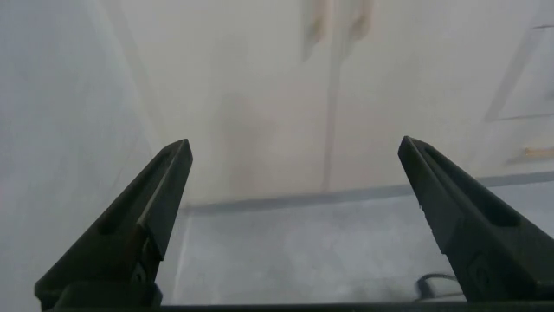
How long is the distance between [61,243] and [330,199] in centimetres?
69.0

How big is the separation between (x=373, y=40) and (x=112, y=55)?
1.559ft

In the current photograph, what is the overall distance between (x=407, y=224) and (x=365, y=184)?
0.581 feet

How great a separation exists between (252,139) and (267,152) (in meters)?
0.06

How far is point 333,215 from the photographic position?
0.85 metres

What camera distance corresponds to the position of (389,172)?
0.78 m

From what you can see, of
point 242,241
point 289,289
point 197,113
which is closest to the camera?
point 197,113

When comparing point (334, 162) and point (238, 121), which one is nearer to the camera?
point (238, 121)

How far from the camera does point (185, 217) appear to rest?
81.3cm

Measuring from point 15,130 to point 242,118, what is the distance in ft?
1.24

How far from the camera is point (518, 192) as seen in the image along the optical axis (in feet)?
2.96

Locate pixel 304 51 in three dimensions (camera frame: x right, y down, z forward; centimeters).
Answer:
(5.4, -20.2, 53.5)

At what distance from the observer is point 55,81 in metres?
0.37

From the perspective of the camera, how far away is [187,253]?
29.81 inches

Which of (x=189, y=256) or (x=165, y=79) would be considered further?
(x=189, y=256)

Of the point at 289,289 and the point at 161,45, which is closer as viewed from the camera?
the point at 161,45

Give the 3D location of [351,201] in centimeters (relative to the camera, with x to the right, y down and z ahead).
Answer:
(23.6, 13.3, 89.3)

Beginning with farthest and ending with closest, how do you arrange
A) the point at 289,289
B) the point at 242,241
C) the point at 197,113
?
the point at 242,241 > the point at 289,289 > the point at 197,113

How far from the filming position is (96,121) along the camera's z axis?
1.461ft

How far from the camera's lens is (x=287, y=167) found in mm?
722

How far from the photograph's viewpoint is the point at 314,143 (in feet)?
2.24

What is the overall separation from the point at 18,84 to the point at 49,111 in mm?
46

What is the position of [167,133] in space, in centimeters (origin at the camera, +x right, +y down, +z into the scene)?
(-23.6, -5.5, 61.8)
